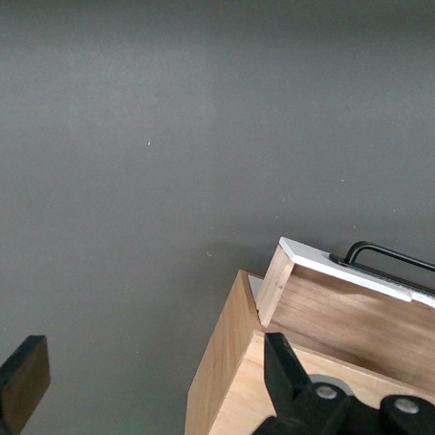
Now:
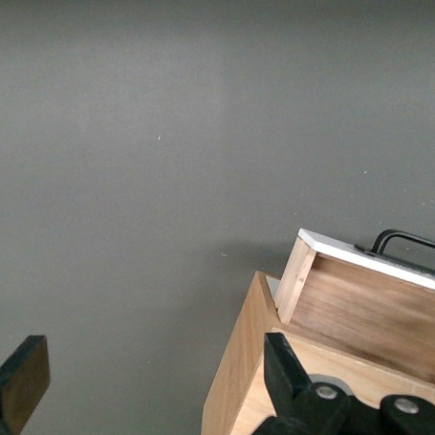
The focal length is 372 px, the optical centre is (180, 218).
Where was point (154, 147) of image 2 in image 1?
[144, 152]
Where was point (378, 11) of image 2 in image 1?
[359, 29]
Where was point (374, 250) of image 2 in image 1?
[346, 260]
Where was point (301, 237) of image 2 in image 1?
[281, 246]
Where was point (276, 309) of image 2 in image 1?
[257, 311]
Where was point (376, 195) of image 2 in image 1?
[351, 202]
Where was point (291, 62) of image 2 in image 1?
[276, 74]
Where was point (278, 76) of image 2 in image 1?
[264, 87]
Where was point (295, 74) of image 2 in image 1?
[281, 86]
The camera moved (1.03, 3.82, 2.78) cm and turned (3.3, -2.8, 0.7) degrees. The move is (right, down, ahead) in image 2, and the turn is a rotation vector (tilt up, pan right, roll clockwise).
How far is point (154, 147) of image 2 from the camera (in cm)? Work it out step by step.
Match in image 1: (144, 152)
Lens distortion: small
Corrected for the turn = (144, 152) rotated by (-3.3, 2.8, -0.7) degrees = (162, 174)
Disparity in y = 174 - 147 = 27 px
Pixels from centre = 174 - 218 = -44 px
Depth = (focal length * move down - pixels from centre * move ahead) / disparity = (372 * 3.82 - (-44) * 2.78) / 27 = (1421.04 - (-122.32)) / 27 = 1543.36 / 27 = 57.2 cm
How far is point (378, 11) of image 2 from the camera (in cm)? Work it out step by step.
Match in image 1: (359, 29)
Lens distortion: small
Corrected for the turn = (359, 29) rotated by (-3.3, 2.8, -0.7) degrees = (374, 49)
Disparity in y = 49 - 11 = 38 px
Pixels from centre = 49 - 218 = -169 px
Depth = (focal length * move down - pixels from centre * move ahead) / disparity = (372 * 3.82 - (-169) * 2.78) / 38 = (1421.04 - (-469.82)) / 38 = 1890.86 / 38 = 49.8 cm
